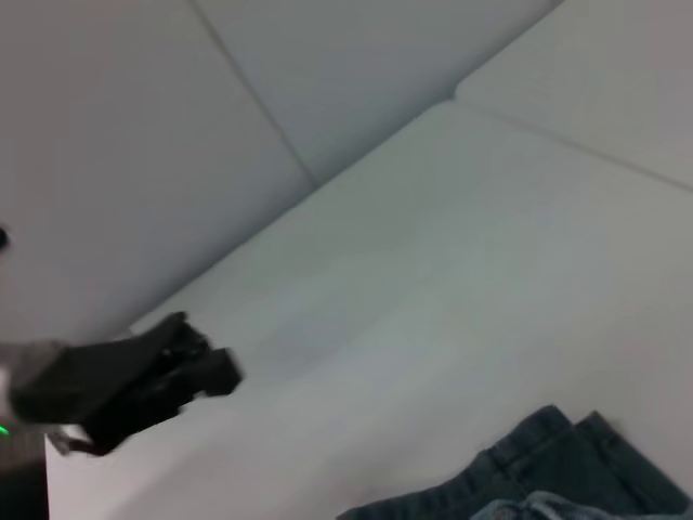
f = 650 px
Relative to the camera, point (105, 491) sits at a depth of fifty-seven centimetres.
The picture puts point (146, 472) at a depth of fifty-six centimetres.
The 3D distance between point (146, 169) and point (146, 472) comes to thirty-two centimetres.
The estimated depth of point (384, 354) from the camera is fifty-three centimetres.
Between point (467, 236) and point (470, 405), the more distant from the lens is point (467, 236).
The range from the camera to point (236, 131) is seventy-three centimetres.
The camera sees point (146, 169) at a depth of seventy-one centimetres.
